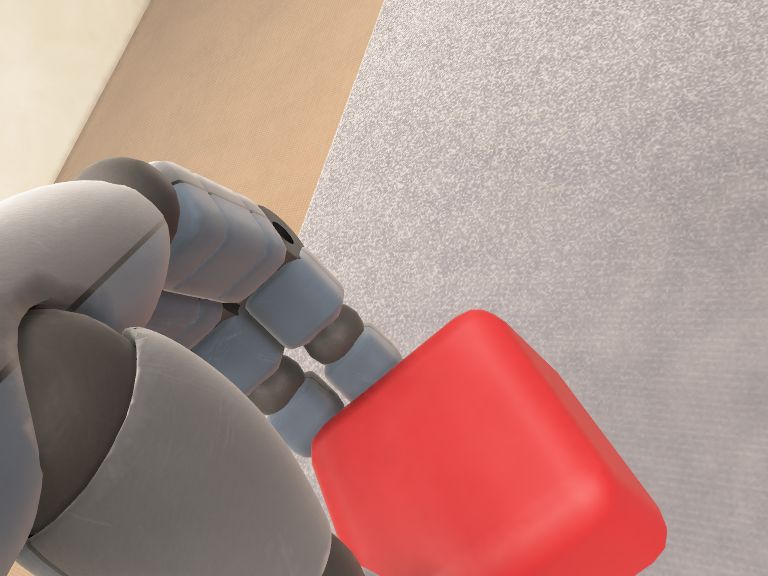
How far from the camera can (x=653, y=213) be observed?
71.8 centimetres

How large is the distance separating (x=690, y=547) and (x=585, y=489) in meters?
0.517

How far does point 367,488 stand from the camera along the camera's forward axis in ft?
0.462

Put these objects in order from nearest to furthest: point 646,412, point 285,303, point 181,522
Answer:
point 181,522 < point 285,303 < point 646,412

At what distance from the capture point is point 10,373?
0.203 feet

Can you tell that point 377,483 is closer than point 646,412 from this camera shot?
Yes

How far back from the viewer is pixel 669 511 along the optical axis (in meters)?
0.578

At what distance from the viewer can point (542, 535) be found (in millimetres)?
118

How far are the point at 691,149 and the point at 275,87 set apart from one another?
250.1cm

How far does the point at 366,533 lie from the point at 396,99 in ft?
3.273

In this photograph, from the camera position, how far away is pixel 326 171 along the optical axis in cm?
109.3

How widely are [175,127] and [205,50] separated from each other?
20.24 inches

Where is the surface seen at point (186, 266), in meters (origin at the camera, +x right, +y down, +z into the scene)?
(-0.035, -0.004, 0.124)

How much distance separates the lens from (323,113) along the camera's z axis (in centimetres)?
267.0

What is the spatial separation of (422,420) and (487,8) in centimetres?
102.1

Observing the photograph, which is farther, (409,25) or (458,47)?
(409,25)

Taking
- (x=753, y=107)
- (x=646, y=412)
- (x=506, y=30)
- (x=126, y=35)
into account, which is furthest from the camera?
(x=126, y=35)

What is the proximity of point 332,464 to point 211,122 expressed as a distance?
127.52 inches

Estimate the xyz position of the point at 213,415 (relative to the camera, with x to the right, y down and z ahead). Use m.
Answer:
(-0.018, 0.014, 0.074)

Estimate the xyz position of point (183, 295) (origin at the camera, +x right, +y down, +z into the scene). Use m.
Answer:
(-0.039, 0.001, 0.137)

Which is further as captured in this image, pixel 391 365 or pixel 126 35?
pixel 126 35

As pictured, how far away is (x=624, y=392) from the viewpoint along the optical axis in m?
0.648

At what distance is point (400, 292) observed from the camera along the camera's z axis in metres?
0.876
